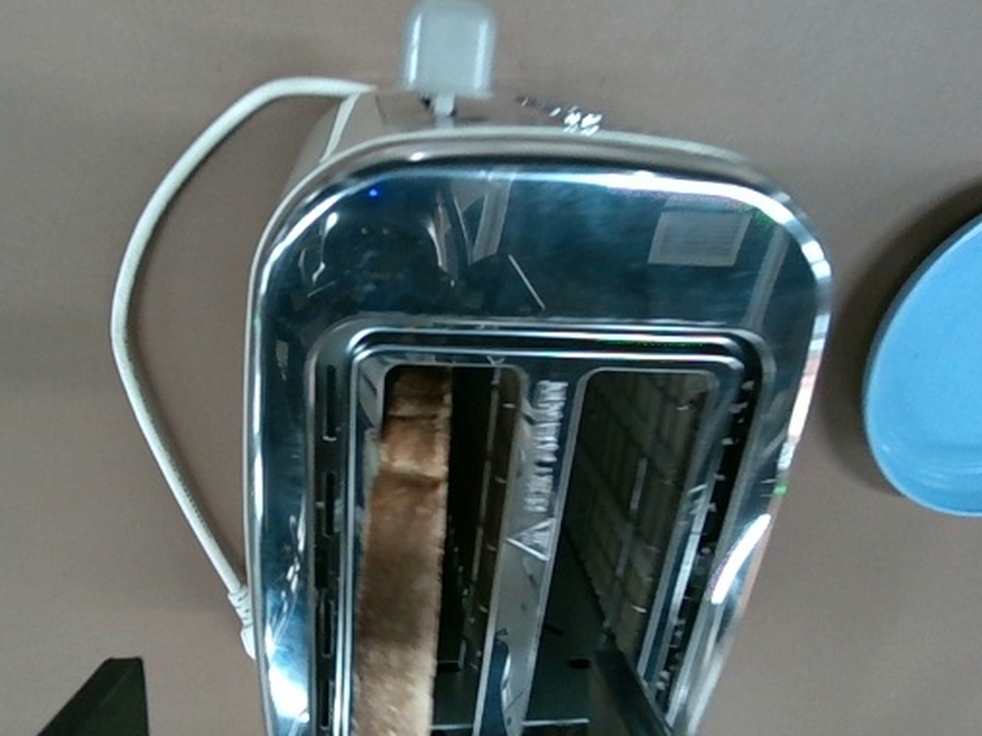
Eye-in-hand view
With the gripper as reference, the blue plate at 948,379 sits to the right.
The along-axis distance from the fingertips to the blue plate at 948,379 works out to 25 centimeters.
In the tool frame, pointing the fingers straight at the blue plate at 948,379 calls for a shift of 30 centimeters right and 5 centimeters up.
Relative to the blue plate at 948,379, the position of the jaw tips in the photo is lower.
